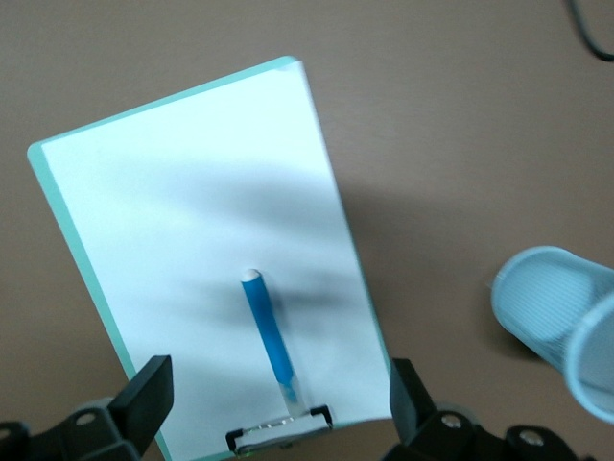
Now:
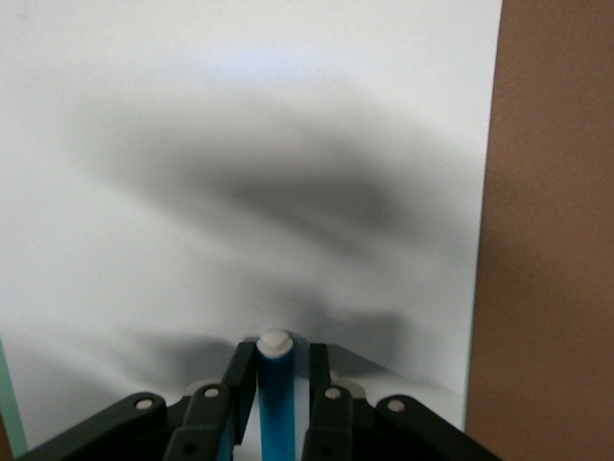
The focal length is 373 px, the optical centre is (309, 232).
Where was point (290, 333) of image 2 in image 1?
[256, 270]
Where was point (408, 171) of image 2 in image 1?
[292, 170]
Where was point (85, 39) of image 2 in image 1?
[126, 152]
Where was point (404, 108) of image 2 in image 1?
[280, 141]
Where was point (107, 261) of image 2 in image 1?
[159, 257]
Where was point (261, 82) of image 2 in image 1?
[211, 148]
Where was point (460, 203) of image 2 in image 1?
[322, 177]
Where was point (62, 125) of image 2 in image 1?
[123, 194]
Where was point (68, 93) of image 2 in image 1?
[123, 178]
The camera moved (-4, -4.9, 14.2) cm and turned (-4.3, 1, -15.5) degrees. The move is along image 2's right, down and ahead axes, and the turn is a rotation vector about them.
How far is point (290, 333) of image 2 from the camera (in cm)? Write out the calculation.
Same point in image 1: (256, 270)
Lens distortion: small
Corrected for the turn = (256, 270) rotated by (4.3, -1, 15.5) degrees = (245, 226)
Shift in y = 226 - 333 = -107 px
Pixels from centre = 226 - 232 = -6 px
Depth = (focal length * move down - pixels from centre * move ahead) / shift = (373 * (-4.9) - (-6) * 14.2) / (-107) = (-1827.7 - (-85.2)) / (-107) = -1742.5 / (-107) = 16.3 cm
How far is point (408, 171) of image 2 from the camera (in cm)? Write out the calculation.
Same point in image 1: (292, 170)
Lens distortion: small
Corrected for the turn = (292, 170) rotated by (4.3, -1, 15.5) degrees = (307, 138)
Shift in x = 307 - 408 = -101 px
Pixels from centre = 307 - 309 = -2 px
Depth = (focal length * move right - pixels from centre * move ahead) / shift = (373 * (-4) - (-2) * 14.2) / (-101) = (-1492 - (-28.4)) / (-101) = -1463.6 / (-101) = 14.5 cm
